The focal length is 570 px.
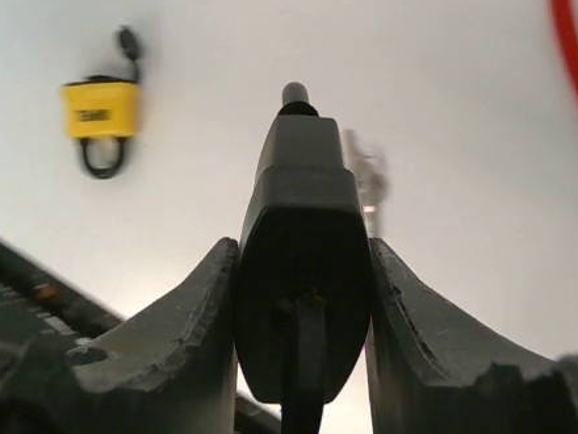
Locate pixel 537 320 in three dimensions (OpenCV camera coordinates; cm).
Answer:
(14.1, 5.8, 31.8)

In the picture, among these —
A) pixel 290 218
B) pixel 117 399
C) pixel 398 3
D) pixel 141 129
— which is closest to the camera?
pixel 117 399

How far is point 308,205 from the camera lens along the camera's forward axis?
0.11 meters

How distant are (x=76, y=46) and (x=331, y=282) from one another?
0.36 metres

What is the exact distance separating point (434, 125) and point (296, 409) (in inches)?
10.36

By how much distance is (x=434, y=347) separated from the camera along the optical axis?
8.0cm

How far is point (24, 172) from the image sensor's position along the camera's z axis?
41.1 centimetres

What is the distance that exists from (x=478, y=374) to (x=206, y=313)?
0.156 ft

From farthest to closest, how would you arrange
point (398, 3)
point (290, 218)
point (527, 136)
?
1. point (398, 3)
2. point (527, 136)
3. point (290, 218)

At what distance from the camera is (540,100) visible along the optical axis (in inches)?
12.72

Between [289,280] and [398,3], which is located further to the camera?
[398,3]

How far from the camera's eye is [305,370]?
0.11 m

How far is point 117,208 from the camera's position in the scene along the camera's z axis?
1.281ft

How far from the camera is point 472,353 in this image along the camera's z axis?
76 mm

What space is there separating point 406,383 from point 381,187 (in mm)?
268

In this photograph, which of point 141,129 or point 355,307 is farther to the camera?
point 141,129

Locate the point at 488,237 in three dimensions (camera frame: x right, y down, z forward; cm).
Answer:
(11.6, 1.2, 32.7)

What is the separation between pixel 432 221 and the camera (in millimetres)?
336

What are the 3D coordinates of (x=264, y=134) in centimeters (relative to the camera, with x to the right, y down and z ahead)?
(-1.5, -5.3, 36.5)

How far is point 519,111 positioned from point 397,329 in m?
0.28

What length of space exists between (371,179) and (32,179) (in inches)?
9.57

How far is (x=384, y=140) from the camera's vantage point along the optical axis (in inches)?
13.60

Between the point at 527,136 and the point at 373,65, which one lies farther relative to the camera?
the point at 373,65
